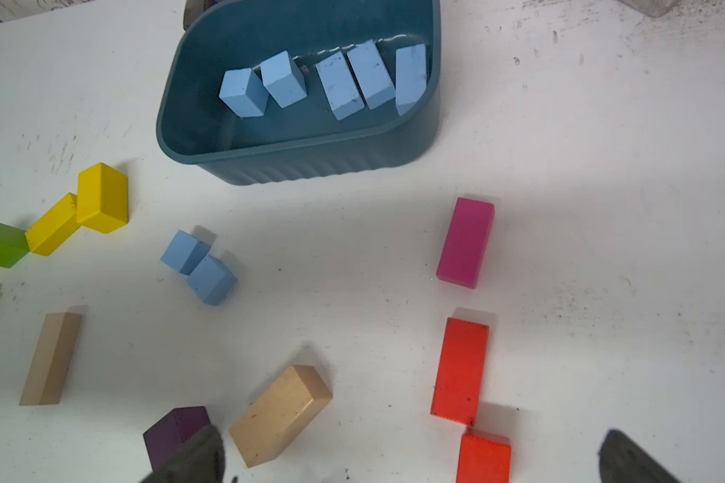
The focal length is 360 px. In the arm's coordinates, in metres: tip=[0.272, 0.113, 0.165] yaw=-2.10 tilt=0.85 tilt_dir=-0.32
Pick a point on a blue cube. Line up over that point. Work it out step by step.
Blue cube: pixel (282, 75)
Where the gripper would land: (465, 416)
Offset right in the image: about -0.159 m
Offset up in the image: about 0.274 m
Image right, in the arm's axes = (cos(yaw), sin(yaw)) = (cos(-2.10), sin(-2.10)) = (-0.505, -0.863)
Image up, in the arm's axes = (-sin(yaw), cos(yaw)) = (0.863, -0.505)
Move = offset right * image right + offset up * image up = -0.159 * (-0.505, -0.863) + 0.274 * (0.863, -0.505) = (0.317, -0.001) m
New position = tip + move = (0.272, 0.113) + (0.317, -0.001) = (0.589, 0.112) m
Distance to move = sqrt(0.317^2 + (-0.001)^2) = 0.317 m
Lined up to begin with (within 0.02 m)? 0.317 >= 0.02, so no
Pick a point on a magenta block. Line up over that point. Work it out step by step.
Magenta block: pixel (462, 256)
Where the gripper would land: (465, 416)
Offset right in the image: about 0.001 m
Offset up in the image: about 0.100 m
Image right, in the arm's axes = (cos(yaw), sin(yaw)) = (cos(-2.10), sin(-2.10)) = (-0.505, -0.863)
Image up, in the arm's axes = (-sin(yaw), cos(yaw)) = (0.863, -0.505)
Move = offset right * image right + offset up * image up = 0.001 * (-0.505, -0.863) + 0.100 * (0.863, -0.505) = (0.086, -0.051) m
New position = tip + move = (0.272, 0.113) + (0.086, -0.051) = (0.358, 0.062) m
Distance to move = sqrt(0.086^2 + (-0.051)^2) = 0.100 m
Lined up to begin with (within 0.02 m)? 0.100 >= 0.02, so no
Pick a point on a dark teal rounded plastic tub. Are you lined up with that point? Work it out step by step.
Dark teal rounded plastic tub: pixel (310, 18)
Where the gripper would land: (465, 416)
Offset right in the image: about -0.131 m
Offset up in the image: about 0.328 m
Image right, in the arm's axes = (cos(yaw), sin(yaw)) = (cos(-2.10), sin(-2.10)) = (-0.505, -0.863)
Image up, in the arm's axes = (-sin(yaw), cos(yaw)) = (0.863, -0.505)
Move = offset right * image right + offset up * image up = -0.131 * (-0.505, -0.863) + 0.328 * (0.863, -0.505) = (0.349, -0.053) m
New position = tip + move = (0.272, 0.113) + (0.349, -0.053) = (0.621, 0.060) m
Distance to move = sqrt(0.349^2 + (-0.053)^2) = 0.353 m
Lined up (within 0.02 m)? 0.353 >= 0.02, so no
